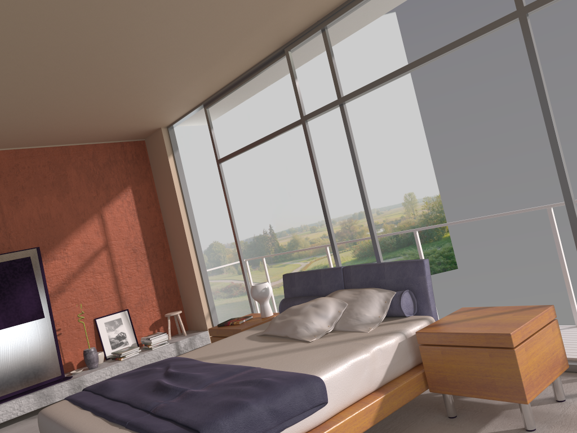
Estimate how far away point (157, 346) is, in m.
6.591
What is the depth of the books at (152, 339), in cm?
660.3
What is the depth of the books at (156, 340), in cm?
660.2
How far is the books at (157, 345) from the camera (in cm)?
660.5
